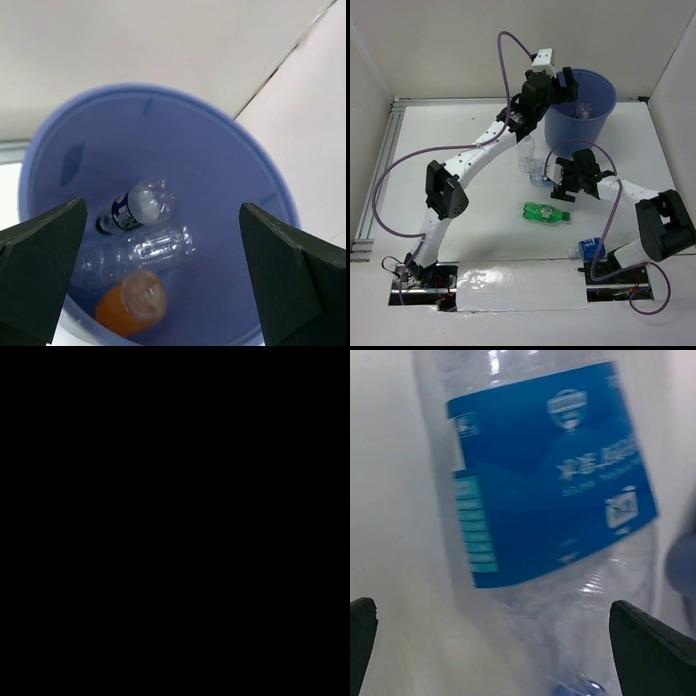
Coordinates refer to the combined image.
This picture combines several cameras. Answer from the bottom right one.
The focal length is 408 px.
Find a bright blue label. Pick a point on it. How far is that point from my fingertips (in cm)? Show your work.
Where the fingertips would meet: at (490, 608), depth ≈ 14.9 cm
Bright blue label: at (549, 477), depth ≈ 13.1 cm
Ahead = object depth - fingertip depth = 13.1 - 14.9 = -1.8 cm
Right of the fingertips ≈ 2.0 cm
Down from the fingertips ≈ -4.5 cm
Total distance = √(ahead² + right² + down²) = √((-1.8)² + 2.0² + (-4.5)²) = 5.2 cm
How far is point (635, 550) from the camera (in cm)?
17.1
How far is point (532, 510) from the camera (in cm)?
13.3
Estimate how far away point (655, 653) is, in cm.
10.3
